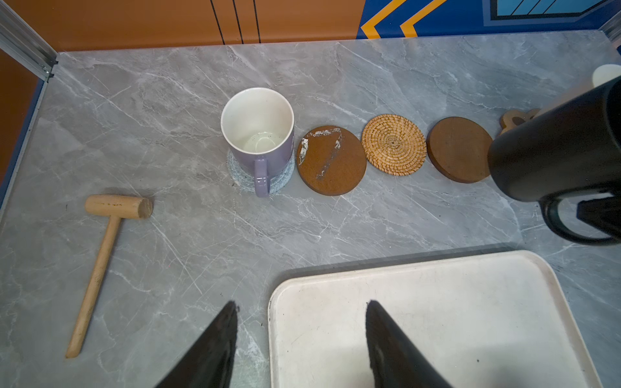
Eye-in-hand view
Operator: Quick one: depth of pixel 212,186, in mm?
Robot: About 327 mm.
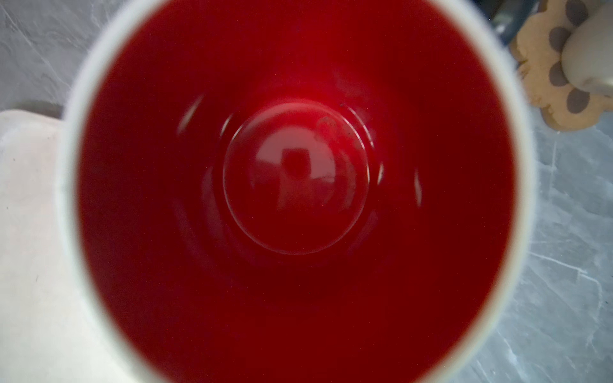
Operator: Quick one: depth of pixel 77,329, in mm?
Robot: About 182 mm.
